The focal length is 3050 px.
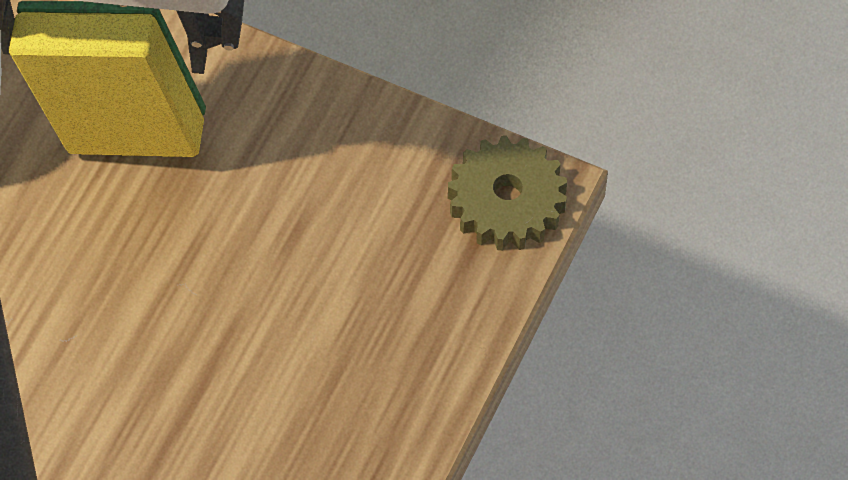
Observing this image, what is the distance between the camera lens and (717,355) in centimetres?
216.6

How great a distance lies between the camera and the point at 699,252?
220.6 cm

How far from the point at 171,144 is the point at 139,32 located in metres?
0.091

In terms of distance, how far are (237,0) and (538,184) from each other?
20.3 centimetres

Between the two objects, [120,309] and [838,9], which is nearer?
[120,309]

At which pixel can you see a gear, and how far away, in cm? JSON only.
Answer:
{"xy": [499, 212], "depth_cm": 150.1}

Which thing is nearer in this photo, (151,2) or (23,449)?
(23,449)

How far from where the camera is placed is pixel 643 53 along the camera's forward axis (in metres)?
2.287

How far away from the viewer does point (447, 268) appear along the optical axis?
4.919ft

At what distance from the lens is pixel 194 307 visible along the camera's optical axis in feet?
4.881

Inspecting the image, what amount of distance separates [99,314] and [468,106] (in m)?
0.813

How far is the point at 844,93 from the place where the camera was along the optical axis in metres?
2.272

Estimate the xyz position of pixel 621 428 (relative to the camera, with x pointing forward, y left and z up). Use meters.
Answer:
(2.138, -0.138, -0.132)

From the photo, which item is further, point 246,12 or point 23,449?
point 246,12

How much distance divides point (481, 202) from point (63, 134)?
20.8 centimetres

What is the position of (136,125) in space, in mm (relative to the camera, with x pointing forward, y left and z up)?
(1481, 139, 56)

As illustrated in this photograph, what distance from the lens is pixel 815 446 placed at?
213.3cm

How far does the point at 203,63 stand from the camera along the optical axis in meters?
1.434
